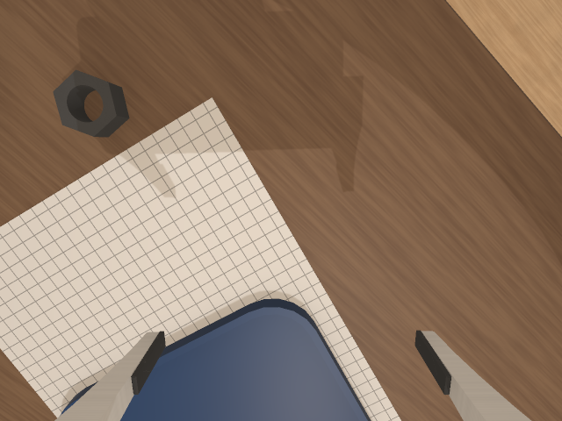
Measured from the camera, the nut @ (75, 104) is 196 mm away.
Looking through the camera, pixel (457, 342) is about 238 mm away.
Pixel (47, 419) appears at a camera distance of 248 mm.
Going straight from pixel (531, 236) to the nut @ (75, 104) covers 301 mm.
In camera coordinates, pixel (534, 197) has a depth of 218 mm.
